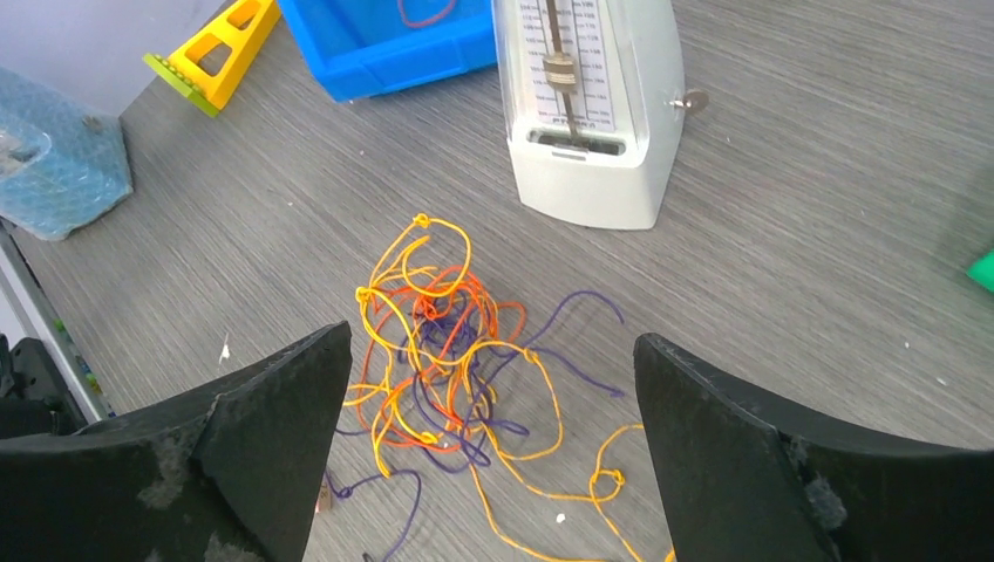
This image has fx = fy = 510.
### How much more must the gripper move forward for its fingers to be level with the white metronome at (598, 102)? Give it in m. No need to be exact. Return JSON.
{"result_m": 0.15}

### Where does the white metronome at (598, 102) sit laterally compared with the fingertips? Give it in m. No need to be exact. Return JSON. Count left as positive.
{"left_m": -0.05}

